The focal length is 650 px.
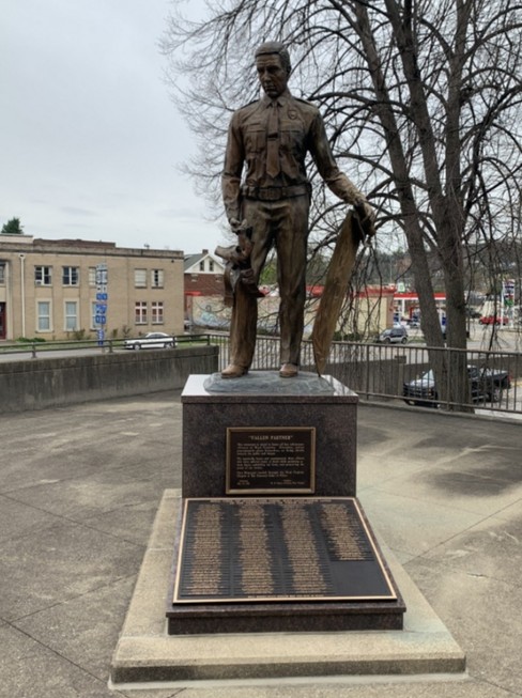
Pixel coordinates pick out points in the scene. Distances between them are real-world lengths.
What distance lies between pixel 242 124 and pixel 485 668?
409 cm

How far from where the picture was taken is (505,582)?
445 cm

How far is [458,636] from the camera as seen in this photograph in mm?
3727

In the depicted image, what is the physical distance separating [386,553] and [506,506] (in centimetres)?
195

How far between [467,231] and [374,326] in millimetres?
3454

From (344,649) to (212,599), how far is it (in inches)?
29.7

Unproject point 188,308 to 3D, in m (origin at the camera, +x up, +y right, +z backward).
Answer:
(4.13, -7.34, -65.56)

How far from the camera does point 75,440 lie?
8883mm

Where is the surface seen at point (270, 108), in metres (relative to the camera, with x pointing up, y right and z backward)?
(1.89, 0.07, -5.05)

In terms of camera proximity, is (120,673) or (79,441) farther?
(79,441)

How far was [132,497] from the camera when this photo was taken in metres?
6.34

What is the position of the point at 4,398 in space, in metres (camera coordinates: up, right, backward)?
(-0.85, -4.41, -11.10)

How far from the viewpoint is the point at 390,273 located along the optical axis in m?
15.9

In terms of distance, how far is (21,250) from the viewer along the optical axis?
157ft

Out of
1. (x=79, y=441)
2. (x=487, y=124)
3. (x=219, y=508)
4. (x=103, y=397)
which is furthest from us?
(x=103, y=397)

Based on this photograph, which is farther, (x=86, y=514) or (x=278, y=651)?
(x=86, y=514)

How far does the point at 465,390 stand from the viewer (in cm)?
1127

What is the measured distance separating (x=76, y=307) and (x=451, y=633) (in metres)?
50.2

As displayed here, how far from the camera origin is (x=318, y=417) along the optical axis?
4812 mm

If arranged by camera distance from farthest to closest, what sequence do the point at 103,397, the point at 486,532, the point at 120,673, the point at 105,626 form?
the point at 103,397 → the point at 486,532 → the point at 105,626 → the point at 120,673

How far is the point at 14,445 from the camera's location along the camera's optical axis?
28.3 ft

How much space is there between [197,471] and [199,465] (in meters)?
0.05

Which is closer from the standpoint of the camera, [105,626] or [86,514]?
[105,626]
